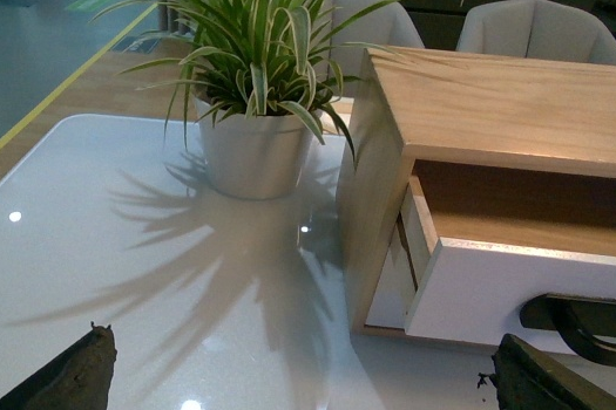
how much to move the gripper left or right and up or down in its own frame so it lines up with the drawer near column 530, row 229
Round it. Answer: The gripper should go 9 inches right and 5 inches down.
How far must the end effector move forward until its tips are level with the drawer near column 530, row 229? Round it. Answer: 11 inches along the approach axis.
